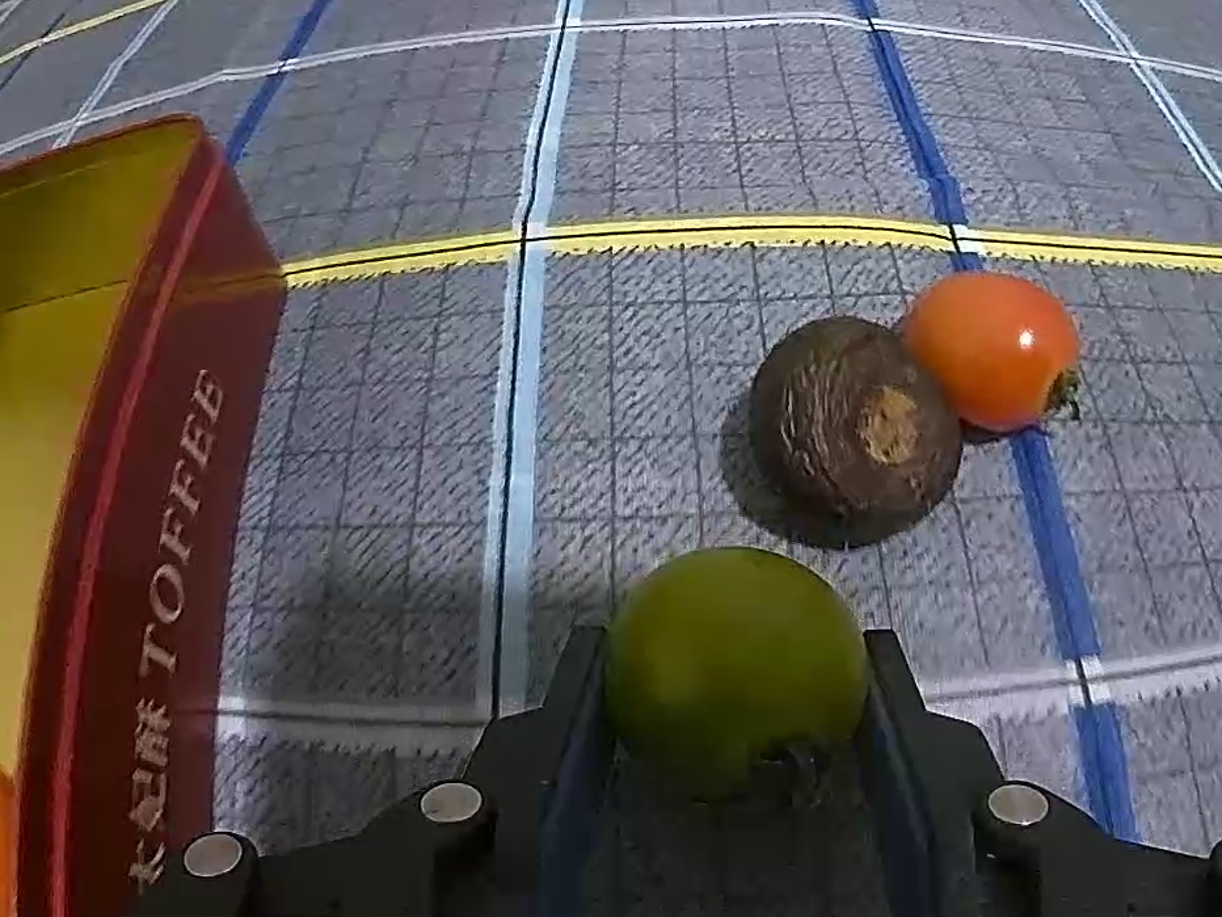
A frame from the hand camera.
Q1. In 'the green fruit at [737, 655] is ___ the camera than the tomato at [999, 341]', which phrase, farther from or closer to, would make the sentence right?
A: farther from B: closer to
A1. B

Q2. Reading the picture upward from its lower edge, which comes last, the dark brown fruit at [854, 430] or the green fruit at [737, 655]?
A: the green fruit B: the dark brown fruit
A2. B

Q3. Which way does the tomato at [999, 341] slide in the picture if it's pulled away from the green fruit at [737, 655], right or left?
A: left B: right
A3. B

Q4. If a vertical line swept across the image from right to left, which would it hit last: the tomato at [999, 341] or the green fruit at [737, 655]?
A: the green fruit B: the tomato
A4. A

